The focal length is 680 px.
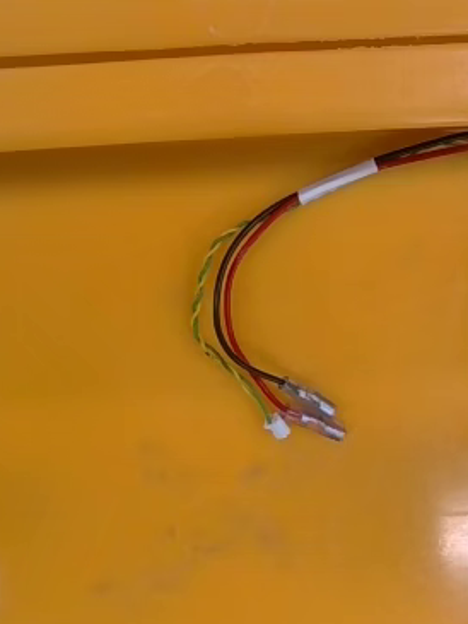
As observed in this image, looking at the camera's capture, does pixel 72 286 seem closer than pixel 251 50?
No

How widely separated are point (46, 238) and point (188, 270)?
44mm

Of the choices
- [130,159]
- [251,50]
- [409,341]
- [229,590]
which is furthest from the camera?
[229,590]

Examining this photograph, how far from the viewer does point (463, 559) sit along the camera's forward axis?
0.254 metres

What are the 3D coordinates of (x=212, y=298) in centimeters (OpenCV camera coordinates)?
(-0.7, -0.4, 21.4)

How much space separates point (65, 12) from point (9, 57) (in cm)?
1.6

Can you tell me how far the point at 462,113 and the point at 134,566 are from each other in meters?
0.184

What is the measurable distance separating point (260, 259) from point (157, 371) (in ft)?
0.162

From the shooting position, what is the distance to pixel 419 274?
0.219 metres

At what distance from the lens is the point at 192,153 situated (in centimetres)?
20.1

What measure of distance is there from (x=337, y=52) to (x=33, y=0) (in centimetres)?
6.1

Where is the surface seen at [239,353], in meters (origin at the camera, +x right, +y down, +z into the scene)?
(0.002, 0.014, 0.220)

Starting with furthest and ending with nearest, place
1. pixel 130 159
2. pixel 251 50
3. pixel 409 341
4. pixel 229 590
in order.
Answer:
pixel 229 590 → pixel 409 341 → pixel 130 159 → pixel 251 50

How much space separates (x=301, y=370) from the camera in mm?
225

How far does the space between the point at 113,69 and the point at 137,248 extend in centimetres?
7.3

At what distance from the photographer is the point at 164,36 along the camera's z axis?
13.4 cm

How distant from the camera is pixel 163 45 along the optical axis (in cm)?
13.6

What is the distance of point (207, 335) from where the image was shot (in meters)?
0.218

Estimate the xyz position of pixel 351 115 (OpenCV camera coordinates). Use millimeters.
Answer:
(25, -42, 151)

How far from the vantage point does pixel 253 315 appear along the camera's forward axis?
218 millimetres

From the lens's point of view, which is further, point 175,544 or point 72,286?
point 175,544

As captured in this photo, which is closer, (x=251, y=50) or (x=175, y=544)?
(x=251, y=50)

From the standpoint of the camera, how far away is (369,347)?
22.5 centimetres
